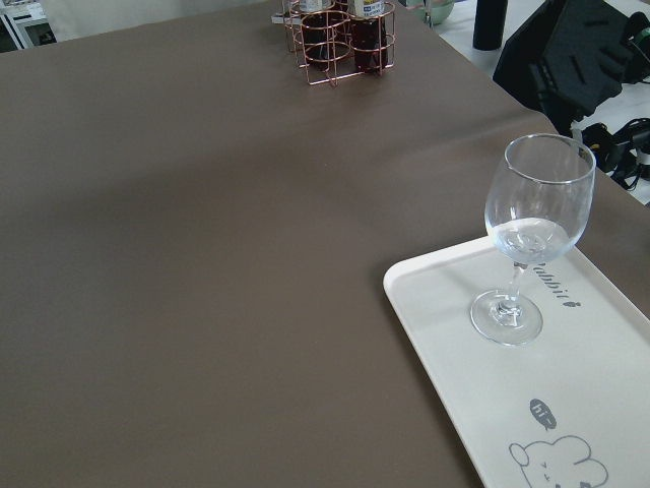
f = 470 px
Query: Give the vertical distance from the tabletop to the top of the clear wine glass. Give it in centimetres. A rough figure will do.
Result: 20
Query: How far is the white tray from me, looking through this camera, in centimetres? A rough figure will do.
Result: 41
